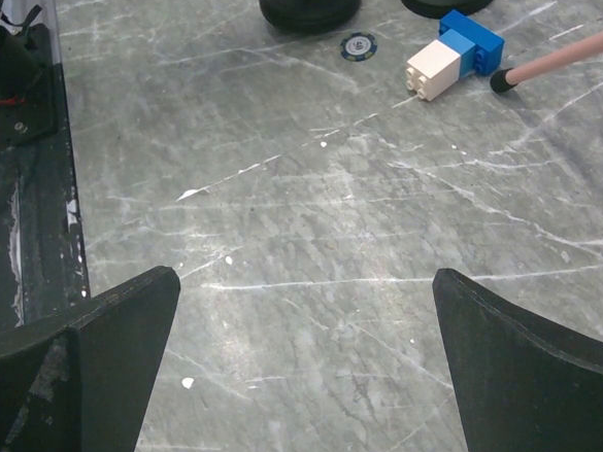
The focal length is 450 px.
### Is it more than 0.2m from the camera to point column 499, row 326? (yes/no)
no

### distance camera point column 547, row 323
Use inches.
3.7

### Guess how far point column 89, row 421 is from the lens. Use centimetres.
9.8

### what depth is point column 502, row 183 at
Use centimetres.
37.5

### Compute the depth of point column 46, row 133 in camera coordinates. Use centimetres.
51.9

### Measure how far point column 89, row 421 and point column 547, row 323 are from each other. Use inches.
4.0

